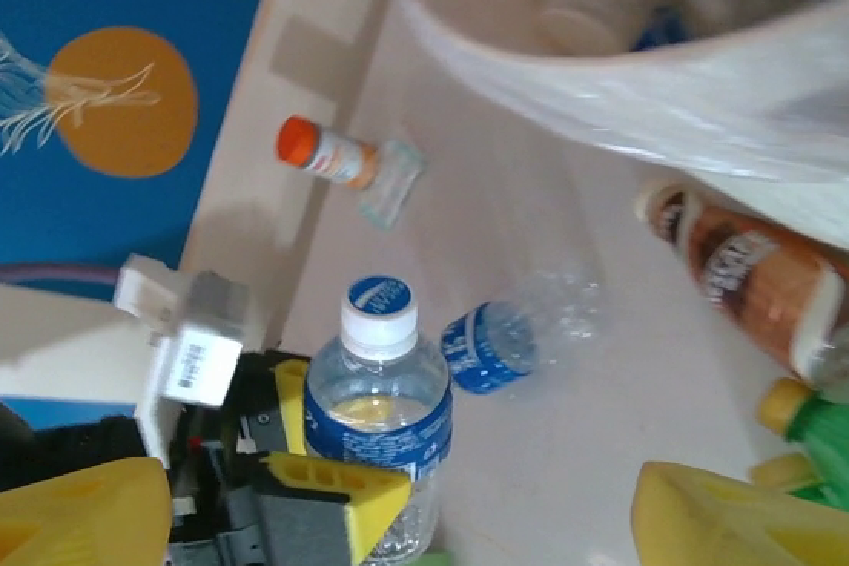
Question: If the brownish bottle at (x=811, y=312) were slid sideways to the nearer side edge of the photo, which edge would it reach, left or right?
Answer: Right.

Question: Reading the image from right to left, which do you come to first, the brownish bottle at (x=811, y=312) or the white cap at (x=376, y=304)?
Answer: The brownish bottle.

Question: If I tell a helper to swap the green bottle at (x=845, y=437) with the white cap at (x=376, y=304), in which direction would they carry the white cap at (x=376, y=304) across the image, left or right?
Answer: Right.

